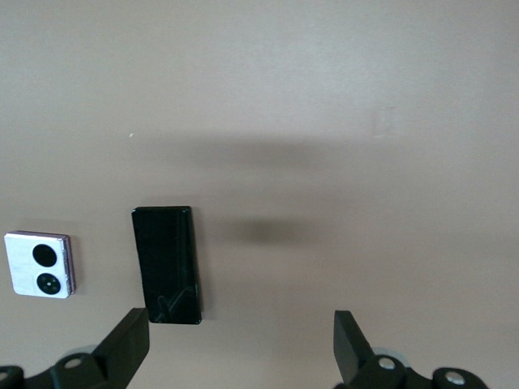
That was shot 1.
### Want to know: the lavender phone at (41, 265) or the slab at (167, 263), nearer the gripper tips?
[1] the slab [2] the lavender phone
1

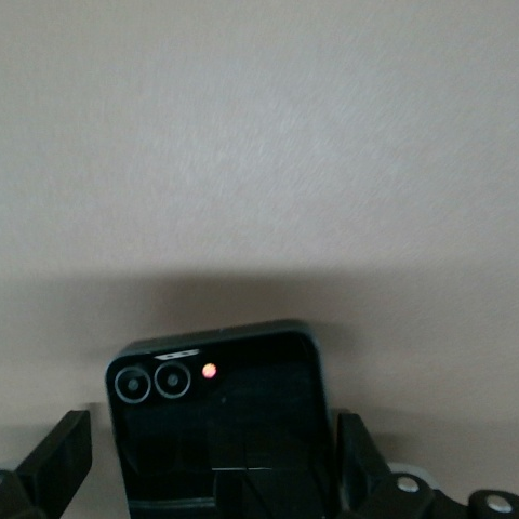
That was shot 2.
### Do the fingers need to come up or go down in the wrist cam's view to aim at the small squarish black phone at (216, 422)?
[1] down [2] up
2

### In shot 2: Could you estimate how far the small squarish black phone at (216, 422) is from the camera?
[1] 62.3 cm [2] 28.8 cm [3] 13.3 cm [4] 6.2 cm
3

